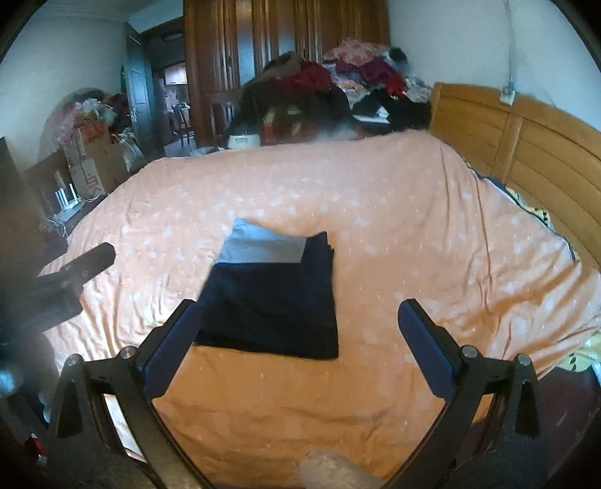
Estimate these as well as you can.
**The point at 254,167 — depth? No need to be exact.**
In this image, the depth of the point at 254,167 is roughly 1.03 m.

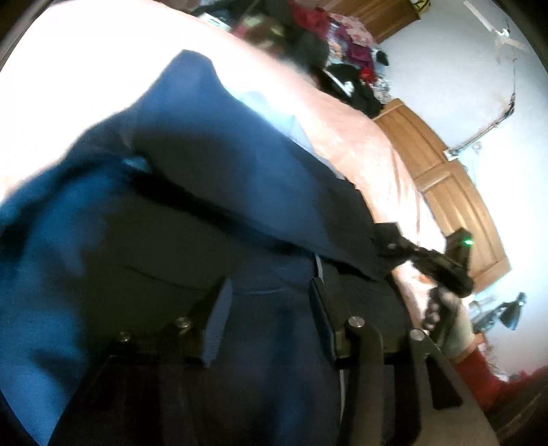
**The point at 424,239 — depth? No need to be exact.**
In this image, the depth of the point at 424,239 is roughly 0.75 m.

